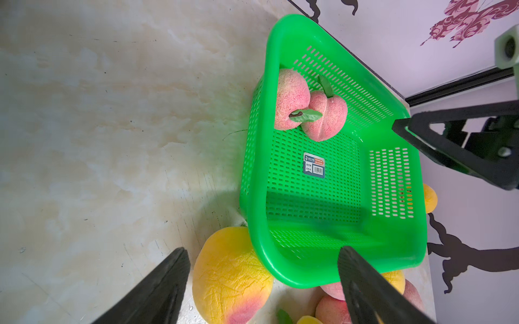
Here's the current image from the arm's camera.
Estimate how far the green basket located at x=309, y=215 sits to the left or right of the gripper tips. Right 7.8 cm
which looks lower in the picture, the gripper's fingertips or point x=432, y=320 Point x=432, y=320
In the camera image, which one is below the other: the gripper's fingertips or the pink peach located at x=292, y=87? The gripper's fingertips
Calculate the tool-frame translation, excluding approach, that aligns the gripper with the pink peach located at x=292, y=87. Right 3.8 cm, up 5.9 cm
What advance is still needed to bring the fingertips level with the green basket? 16.0 cm
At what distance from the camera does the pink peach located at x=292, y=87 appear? 21.6 cm
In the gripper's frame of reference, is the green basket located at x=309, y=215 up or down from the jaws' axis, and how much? Down 12.5 cm
